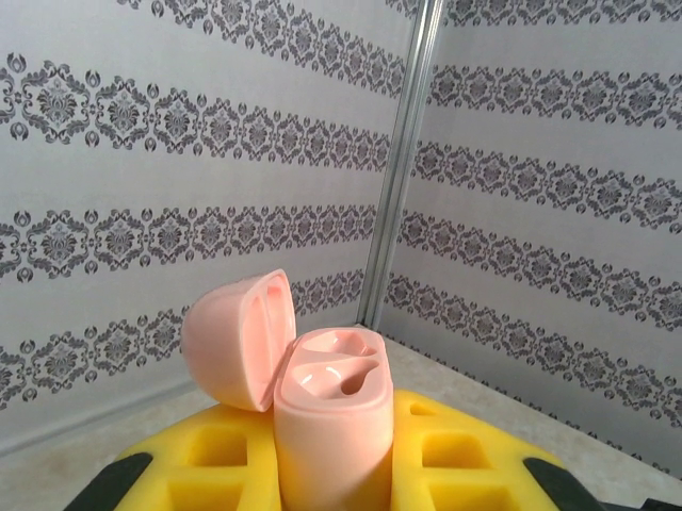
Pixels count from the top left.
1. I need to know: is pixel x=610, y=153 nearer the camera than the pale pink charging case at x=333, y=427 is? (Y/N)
N
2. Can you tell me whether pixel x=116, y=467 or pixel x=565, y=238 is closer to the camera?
pixel x=116, y=467
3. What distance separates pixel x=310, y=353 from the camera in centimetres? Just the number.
8.5
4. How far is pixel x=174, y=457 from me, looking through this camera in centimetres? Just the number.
6.3
